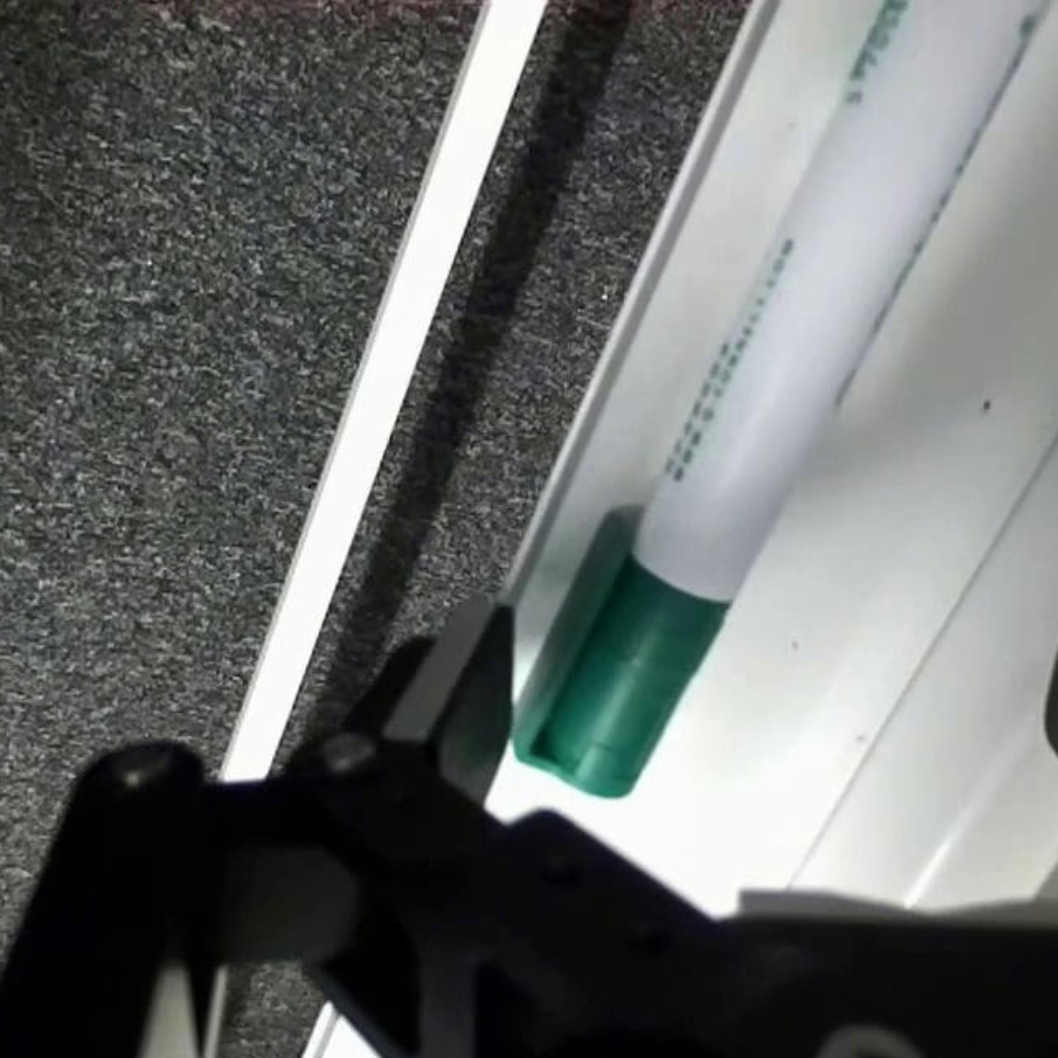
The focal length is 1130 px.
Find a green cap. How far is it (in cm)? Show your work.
Pixel: (651, 632)
Endpoints: (575, 656), (673, 709)
Apparent size = √((673 - 575)² + (709 - 656)²) = 111 px
Actual size ≈ 1.6 cm
Depth = focal length · actual size / apparent size = 1130 · 1.6 / 111 = 16.3 cm
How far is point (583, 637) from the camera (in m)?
0.160
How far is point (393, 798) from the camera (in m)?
0.110
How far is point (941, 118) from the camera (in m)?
0.129
